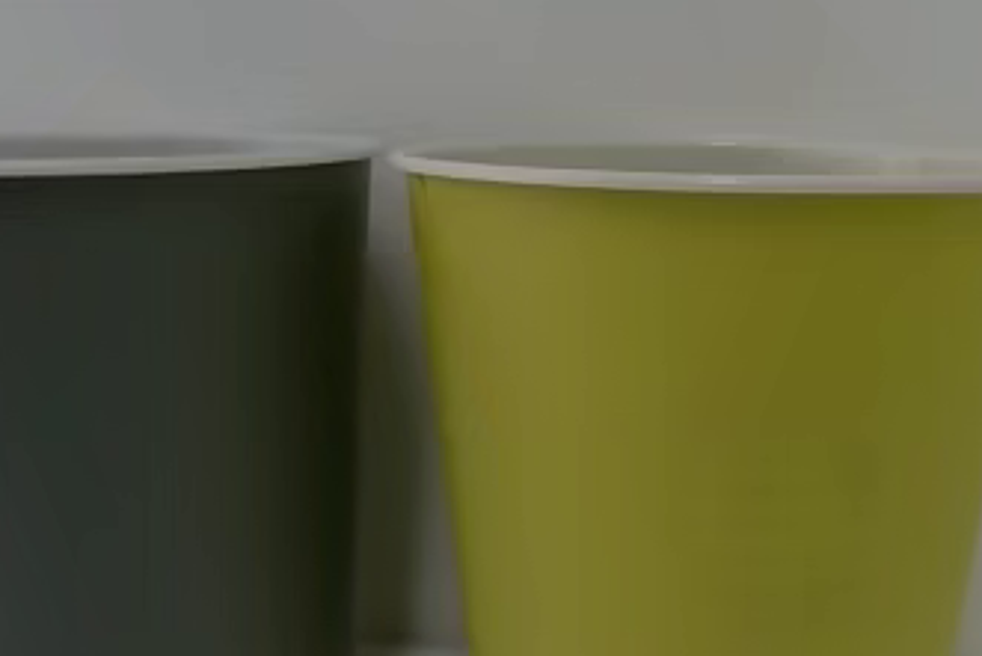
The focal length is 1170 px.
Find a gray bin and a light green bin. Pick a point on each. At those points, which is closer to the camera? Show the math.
Gray bin: at (137, 491), depth ~ 34.7 cm
Light green bin: at (725, 532), depth ~ 31.4 cm
Comparison: 31.4 < 34.7
Answer: light green bin
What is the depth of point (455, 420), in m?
0.346
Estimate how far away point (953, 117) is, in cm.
43.7
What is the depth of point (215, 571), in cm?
37.0
